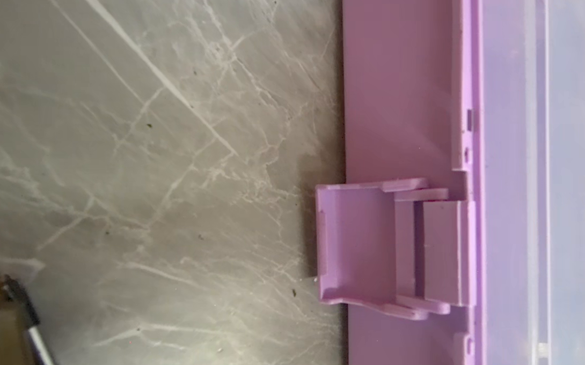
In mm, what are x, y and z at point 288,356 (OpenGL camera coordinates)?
(-1, -72, -157)

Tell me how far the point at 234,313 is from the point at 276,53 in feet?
0.342

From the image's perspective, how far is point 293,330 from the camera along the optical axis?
15.9cm

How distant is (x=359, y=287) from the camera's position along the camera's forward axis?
14.5cm

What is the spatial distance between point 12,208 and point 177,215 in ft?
0.143

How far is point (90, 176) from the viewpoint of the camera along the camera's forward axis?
0.127 metres

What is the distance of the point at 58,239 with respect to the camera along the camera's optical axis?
12.1 cm

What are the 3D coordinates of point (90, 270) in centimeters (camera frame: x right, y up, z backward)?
(-6.2, -2.7, -12.4)

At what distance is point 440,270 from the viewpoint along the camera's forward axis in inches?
4.46

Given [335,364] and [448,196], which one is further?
[335,364]

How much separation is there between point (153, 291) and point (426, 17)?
5.34 inches

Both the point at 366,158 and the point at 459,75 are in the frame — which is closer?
the point at 459,75

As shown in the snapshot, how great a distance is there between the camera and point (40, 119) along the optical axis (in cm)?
12.2

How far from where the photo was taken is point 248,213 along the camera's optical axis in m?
0.153

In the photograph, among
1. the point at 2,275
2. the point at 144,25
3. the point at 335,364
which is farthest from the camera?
the point at 335,364

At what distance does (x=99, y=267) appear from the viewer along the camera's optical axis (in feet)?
0.412

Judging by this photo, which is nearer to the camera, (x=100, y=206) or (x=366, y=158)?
(x=100, y=206)

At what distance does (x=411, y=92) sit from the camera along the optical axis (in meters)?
0.138

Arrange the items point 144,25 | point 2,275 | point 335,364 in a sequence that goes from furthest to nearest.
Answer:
point 335,364 → point 144,25 → point 2,275

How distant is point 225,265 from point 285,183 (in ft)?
0.136

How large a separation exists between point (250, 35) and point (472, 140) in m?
0.098

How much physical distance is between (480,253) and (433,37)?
0.075m

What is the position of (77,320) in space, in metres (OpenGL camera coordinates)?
(-0.065, -0.041, -0.121)
